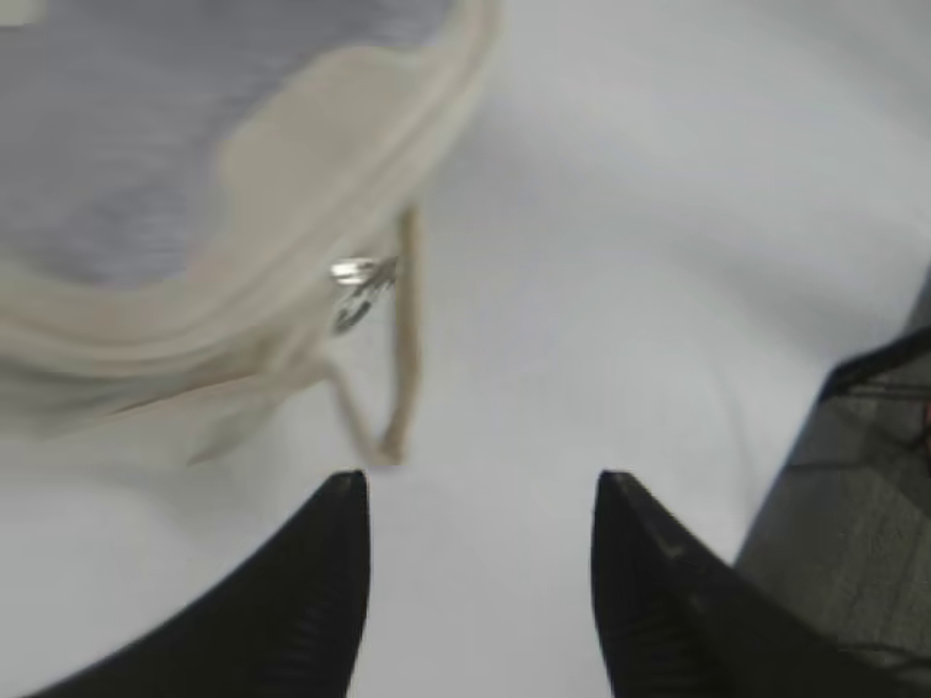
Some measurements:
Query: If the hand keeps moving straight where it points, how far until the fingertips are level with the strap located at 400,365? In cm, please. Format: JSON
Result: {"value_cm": 17.4}
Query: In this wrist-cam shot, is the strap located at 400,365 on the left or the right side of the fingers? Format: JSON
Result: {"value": "left"}
